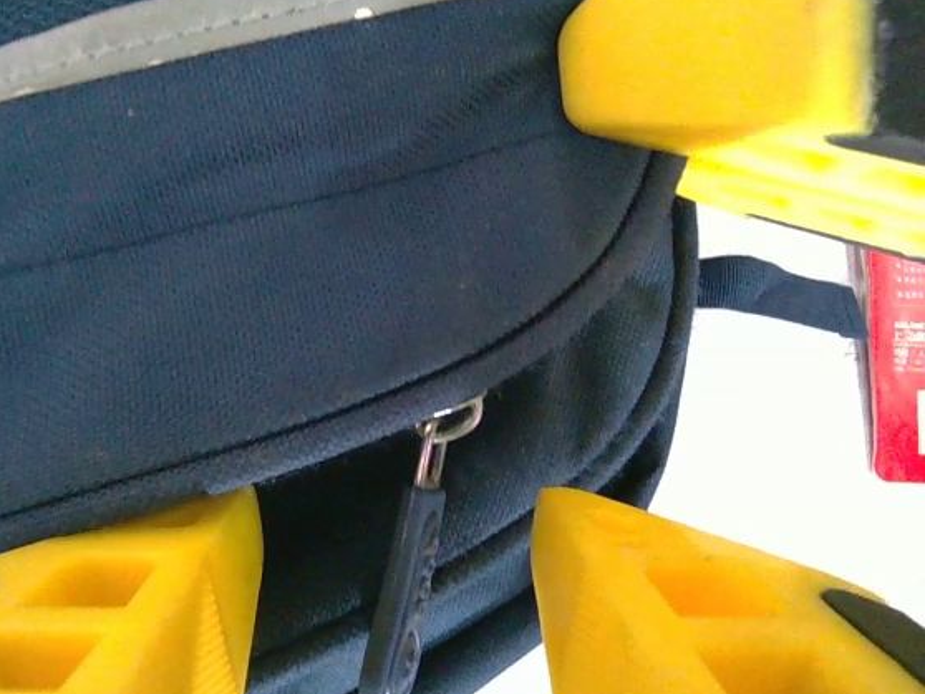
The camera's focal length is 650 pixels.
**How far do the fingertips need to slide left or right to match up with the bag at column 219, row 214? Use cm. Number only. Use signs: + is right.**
-2.3

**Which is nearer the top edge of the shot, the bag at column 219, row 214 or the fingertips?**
the bag at column 219, row 214

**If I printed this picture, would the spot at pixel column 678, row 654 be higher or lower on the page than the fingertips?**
lower

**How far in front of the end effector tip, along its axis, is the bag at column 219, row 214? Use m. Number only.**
0.011

